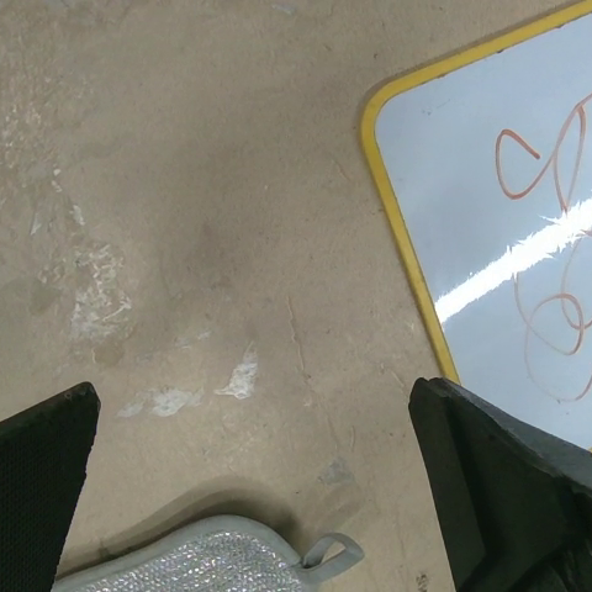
The gripper's remaining advance to be level with the whiteboard at (587,154) is 0.13 m.
The left/right gap between the gripper fingers and the whiteboard at (587,154) measures 0.14 m to the right.
